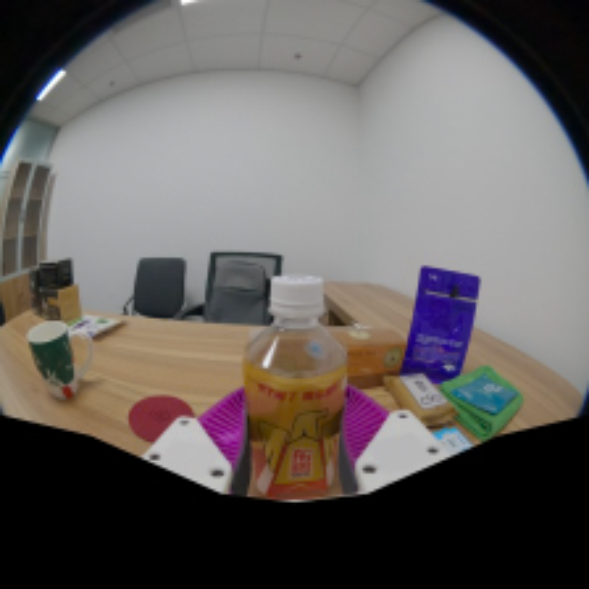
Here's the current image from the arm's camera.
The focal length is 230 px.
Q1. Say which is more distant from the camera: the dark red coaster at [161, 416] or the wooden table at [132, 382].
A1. The wooden table

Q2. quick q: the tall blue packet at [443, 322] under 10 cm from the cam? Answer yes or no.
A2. No

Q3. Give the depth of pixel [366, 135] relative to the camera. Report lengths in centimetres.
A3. Approximately 147.9 cm

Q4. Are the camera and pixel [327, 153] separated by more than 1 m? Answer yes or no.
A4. Yes

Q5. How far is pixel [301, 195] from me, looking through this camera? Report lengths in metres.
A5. Approximately 1.601 m

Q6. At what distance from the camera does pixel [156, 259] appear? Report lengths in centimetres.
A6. Approximately 131.2 cm

